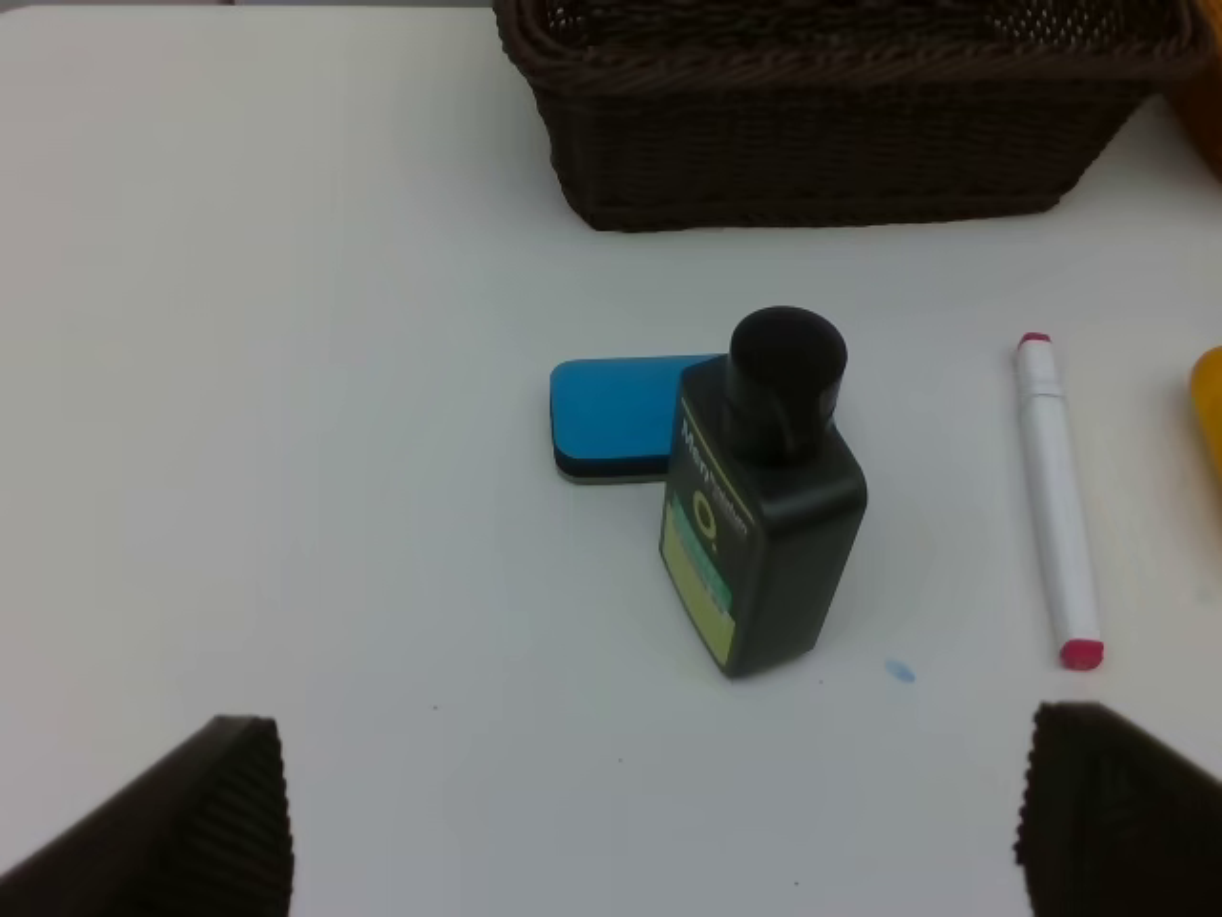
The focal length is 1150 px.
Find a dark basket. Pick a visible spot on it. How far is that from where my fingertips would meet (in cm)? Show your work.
Where the fingertips would meet: pixel (653, 748), depth ≈ 12.4 cm
Dark basket: pixel (841, 117), depth ≈ 46.8 cm
Ahead = object depth - fingertip depth = 46.8 - 12.4 = 34.4 cm
Right of the fingertips ≈ 8.5 cm
Down from the fingertips ≈ -17.0 cm
Distance = √(ahead² + right² + down²) = √(34.4² + 8.5² + (-17.0)²) = 39.3 cm
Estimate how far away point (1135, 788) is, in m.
0.098
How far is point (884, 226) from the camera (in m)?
0.539
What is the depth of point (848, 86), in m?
0.443
